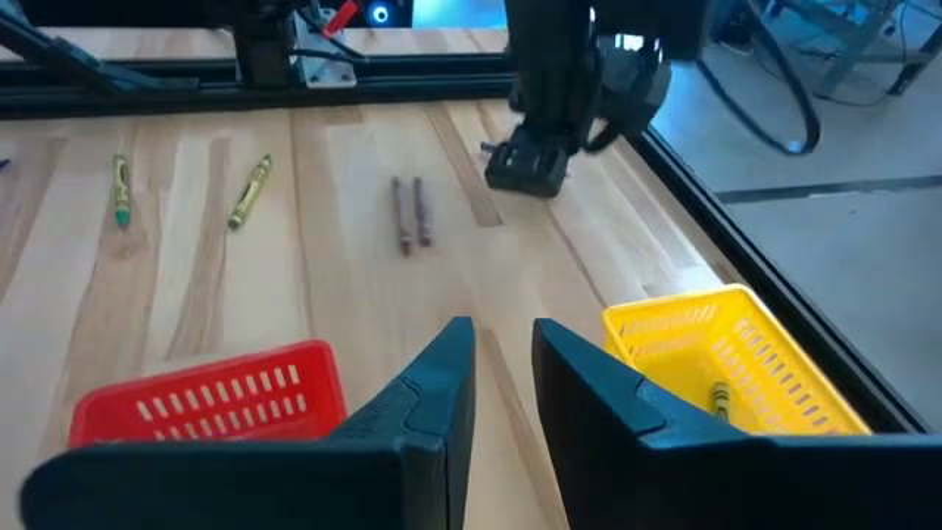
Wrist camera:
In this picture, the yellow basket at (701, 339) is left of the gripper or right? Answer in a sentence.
Measured against the claw, the yellow basket at (701, 339) lies right.
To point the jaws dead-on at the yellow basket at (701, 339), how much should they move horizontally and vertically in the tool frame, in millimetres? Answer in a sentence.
The gripper should go 152 mm to the right and 110 mm down.
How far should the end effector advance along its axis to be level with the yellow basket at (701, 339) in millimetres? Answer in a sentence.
Measured along the approach axis, the fingertips are short of the yellow basket at (701, 339) by 195 mm.
